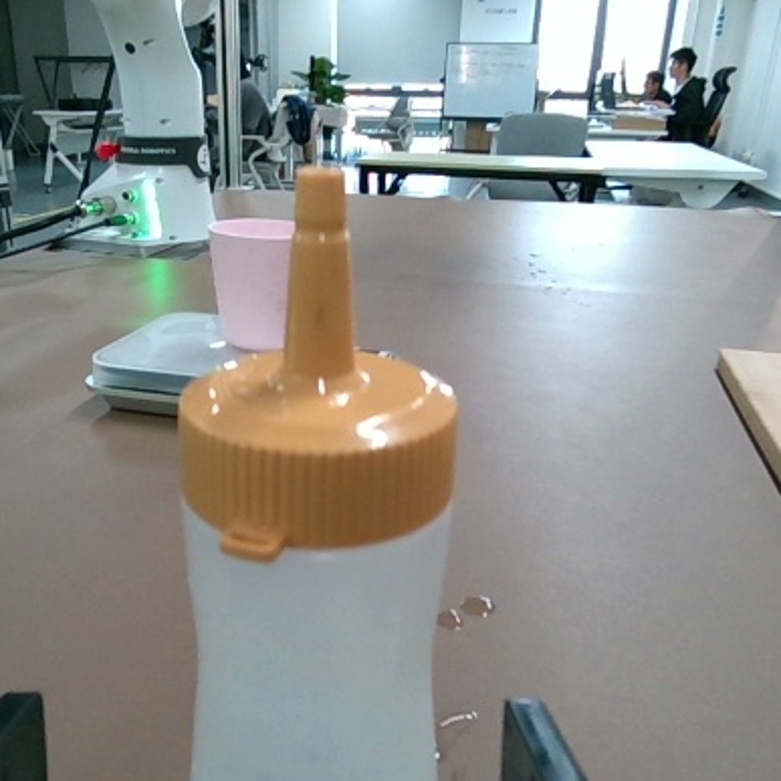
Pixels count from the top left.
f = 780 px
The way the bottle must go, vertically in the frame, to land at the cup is up.
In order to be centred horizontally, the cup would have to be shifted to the right.
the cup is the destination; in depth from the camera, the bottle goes farther
